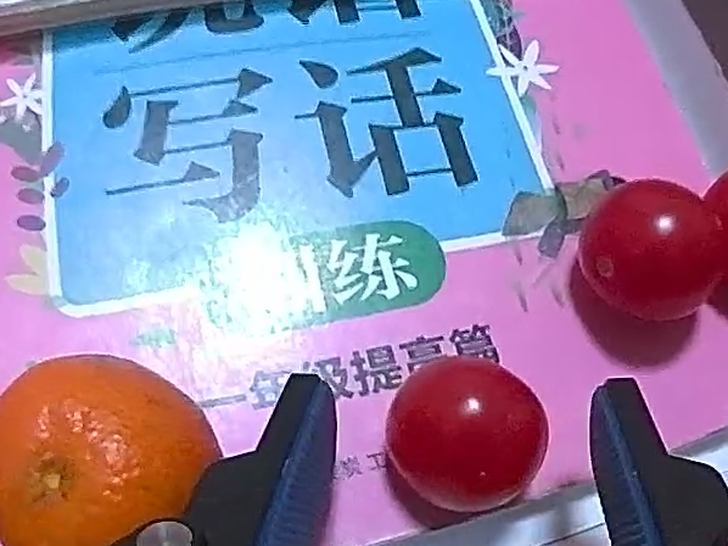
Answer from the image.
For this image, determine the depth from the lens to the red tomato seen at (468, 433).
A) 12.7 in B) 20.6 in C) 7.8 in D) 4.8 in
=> D
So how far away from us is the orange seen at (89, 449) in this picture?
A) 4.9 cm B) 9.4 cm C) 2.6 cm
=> B
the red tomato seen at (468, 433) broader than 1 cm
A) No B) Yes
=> B
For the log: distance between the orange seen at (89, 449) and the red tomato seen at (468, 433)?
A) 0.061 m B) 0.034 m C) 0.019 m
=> A
